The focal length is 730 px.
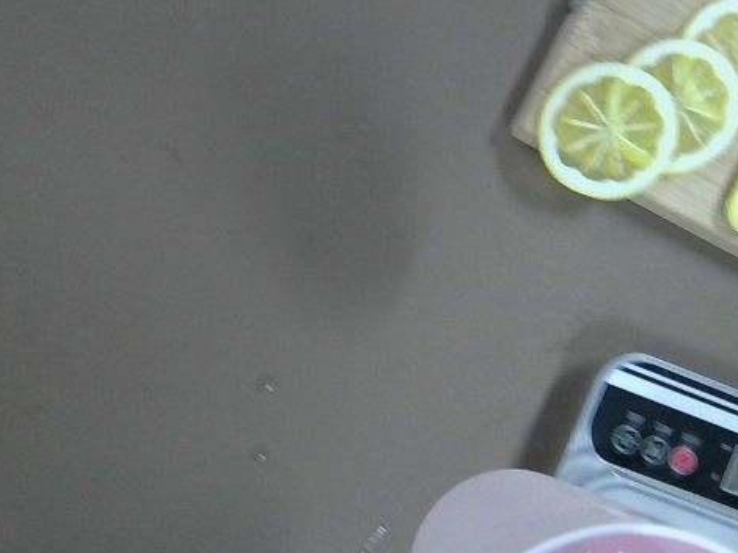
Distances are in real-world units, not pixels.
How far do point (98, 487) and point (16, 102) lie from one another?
16.9 cm

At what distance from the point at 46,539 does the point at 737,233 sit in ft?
1.111

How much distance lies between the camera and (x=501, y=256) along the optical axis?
0.338 m

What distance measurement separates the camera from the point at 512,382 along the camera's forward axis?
0.343 metres

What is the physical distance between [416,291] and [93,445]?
0.519ft

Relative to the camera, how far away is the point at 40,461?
316 mm

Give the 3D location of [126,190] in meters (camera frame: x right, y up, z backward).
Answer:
(-0.104, 0.037, -0.314)

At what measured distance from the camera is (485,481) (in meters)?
0.218

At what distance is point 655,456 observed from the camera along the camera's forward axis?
329mm

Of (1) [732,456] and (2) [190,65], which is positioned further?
(1) [732,456]

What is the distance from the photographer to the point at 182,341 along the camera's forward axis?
0.321 metres

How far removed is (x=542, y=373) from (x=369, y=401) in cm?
8.3

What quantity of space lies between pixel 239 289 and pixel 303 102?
87 mm

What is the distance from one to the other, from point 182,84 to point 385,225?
0.107m

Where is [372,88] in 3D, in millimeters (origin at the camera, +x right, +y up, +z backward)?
(2, 83, -325)

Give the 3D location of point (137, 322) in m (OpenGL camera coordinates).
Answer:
(-0.101, -0.020, -0.318)

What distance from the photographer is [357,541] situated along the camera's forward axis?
1.107ft

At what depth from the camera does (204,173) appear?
318 mm

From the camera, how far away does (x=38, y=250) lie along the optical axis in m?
0.311
